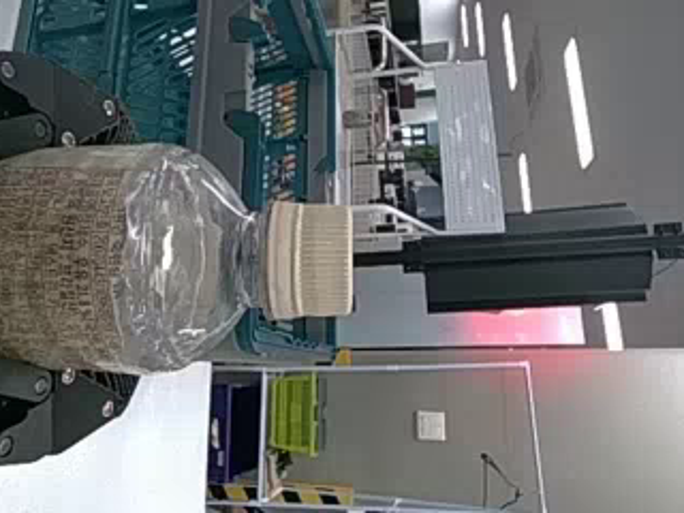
Compute the depth of the spot at pixel [659, 471] in camera coordinates. (Unit: metres) Number only.
1.98
Tell me how far it is between the spot at pixel [445, 249] and the spot at pixel [659, 471]. (Unit: metres) Number only.
1.38
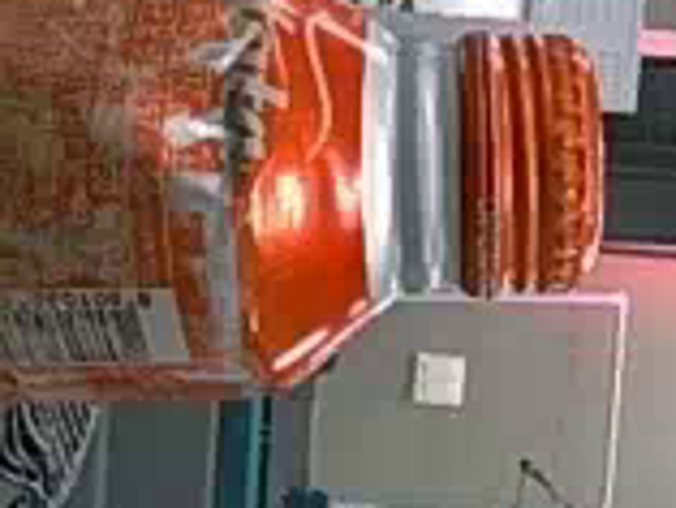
Compute the depth of the spot at pixel [66, 135] in camera coordinates. (Unit: metres) Number only.
0.12
Tell me how far it is between the spot at pixel [656, 501] and the spot at pixel [23, 316]. (Unit: metres) Number only.
2.50
